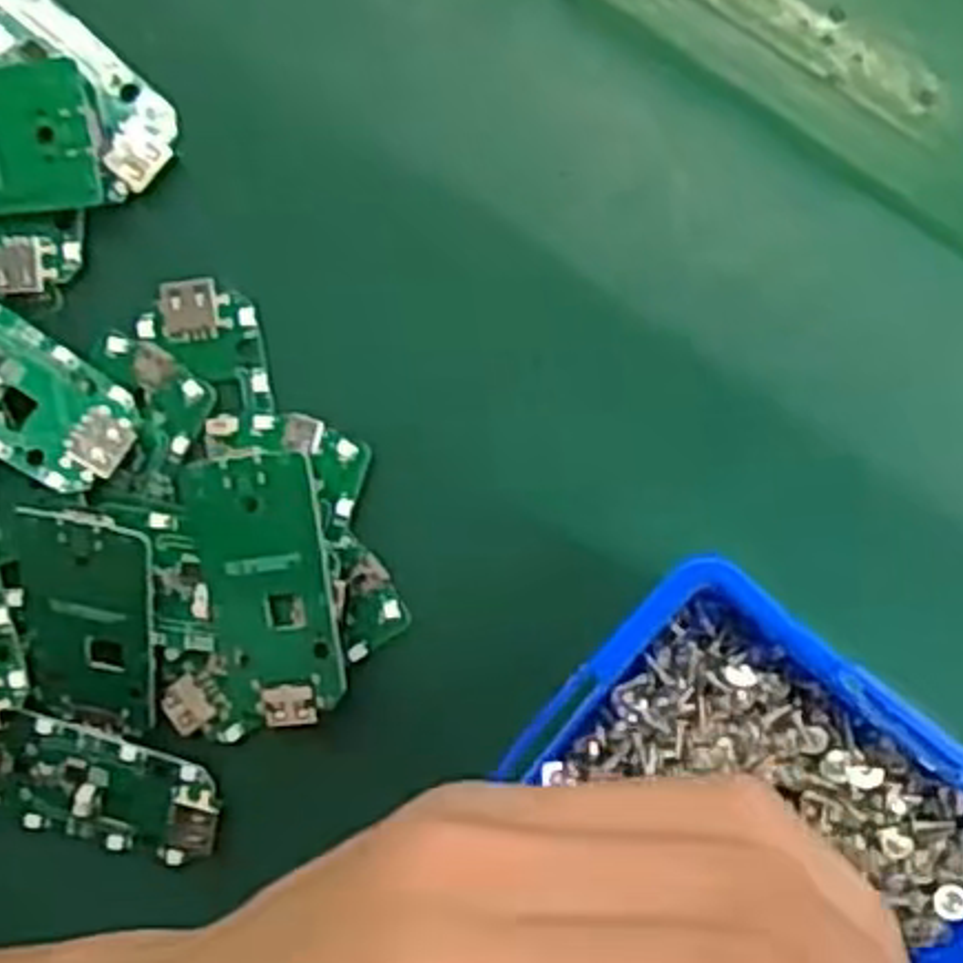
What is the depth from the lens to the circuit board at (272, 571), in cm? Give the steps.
Edges: (241, 451), (301, 726)
Actual size parallel to the image plane: about 6.5 cm
Size in the image = sqrt((301 - 241)^2 + (726 - 451)^2) = 281 px
Focal length: about 1330 px
Depth = focal length * actual size / size in the image = 1330 * 6.5 / 281 = 30.8 cm
